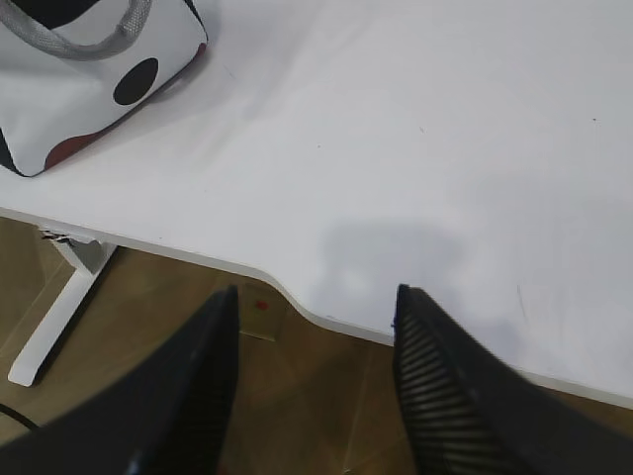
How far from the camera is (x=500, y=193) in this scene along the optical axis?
0.396 meters

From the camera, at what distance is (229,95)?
475 mm

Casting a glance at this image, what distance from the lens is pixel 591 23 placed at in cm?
52.3

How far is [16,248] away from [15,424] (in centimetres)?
50.9

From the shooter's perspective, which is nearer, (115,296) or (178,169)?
(178,169)

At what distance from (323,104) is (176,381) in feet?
1.347

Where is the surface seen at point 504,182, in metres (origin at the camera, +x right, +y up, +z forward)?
(0.154, 0.030, 0.403)

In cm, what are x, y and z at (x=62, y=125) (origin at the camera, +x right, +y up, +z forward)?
(-21.2, 7.8, 40.6)

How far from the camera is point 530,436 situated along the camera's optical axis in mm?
63

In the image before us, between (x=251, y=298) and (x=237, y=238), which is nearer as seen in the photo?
(x=237, y=238)

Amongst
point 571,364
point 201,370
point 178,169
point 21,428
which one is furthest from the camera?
point 21,428

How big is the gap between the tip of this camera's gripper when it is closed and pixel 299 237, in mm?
257

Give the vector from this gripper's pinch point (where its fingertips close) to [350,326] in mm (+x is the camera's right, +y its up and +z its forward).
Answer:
(23, -48, 215)

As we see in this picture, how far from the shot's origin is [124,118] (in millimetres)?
460

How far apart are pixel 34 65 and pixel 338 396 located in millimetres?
965

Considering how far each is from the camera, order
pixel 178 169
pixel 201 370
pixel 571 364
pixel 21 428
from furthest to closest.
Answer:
pixel 21 428, pixel 178 169, pixel 571 364, pixel 201 370

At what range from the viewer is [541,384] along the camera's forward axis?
1.050 ft

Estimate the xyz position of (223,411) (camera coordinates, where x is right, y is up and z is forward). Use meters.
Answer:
(-0.020, -0.041, 0.104)

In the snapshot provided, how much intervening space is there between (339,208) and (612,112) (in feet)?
0.891

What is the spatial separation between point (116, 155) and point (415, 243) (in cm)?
27.2

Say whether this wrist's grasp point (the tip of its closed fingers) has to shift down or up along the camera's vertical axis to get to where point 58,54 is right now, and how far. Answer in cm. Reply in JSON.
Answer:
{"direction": "up", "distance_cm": 13.7}

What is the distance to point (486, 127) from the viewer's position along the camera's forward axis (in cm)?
44.0

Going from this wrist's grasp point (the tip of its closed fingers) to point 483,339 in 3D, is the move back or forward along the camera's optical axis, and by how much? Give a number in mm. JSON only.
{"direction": "forward", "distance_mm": 205}

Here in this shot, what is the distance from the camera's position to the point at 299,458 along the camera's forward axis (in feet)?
3.485

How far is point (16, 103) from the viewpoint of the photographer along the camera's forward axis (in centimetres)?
38.0

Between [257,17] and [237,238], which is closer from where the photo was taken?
[237,238]

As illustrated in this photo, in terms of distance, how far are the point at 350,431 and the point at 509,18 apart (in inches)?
35.31
